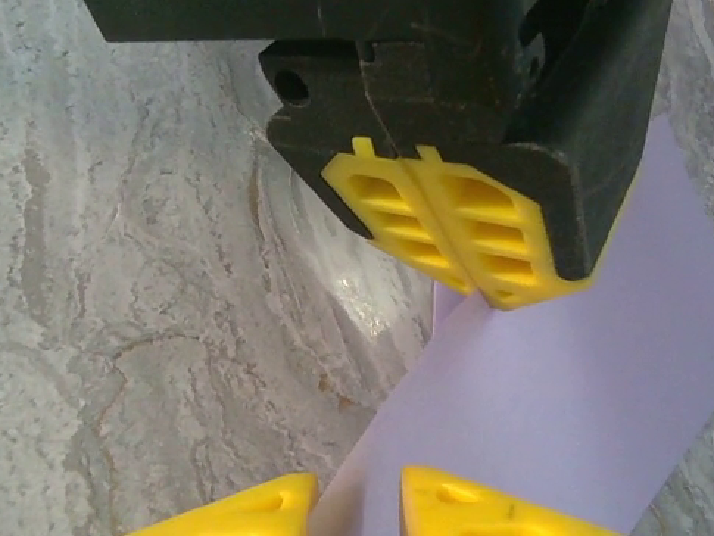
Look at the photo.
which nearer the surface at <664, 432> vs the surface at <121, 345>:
surface at <121, 345>
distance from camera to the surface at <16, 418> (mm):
124
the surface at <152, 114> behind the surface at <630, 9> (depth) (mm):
77
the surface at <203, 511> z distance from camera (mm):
76
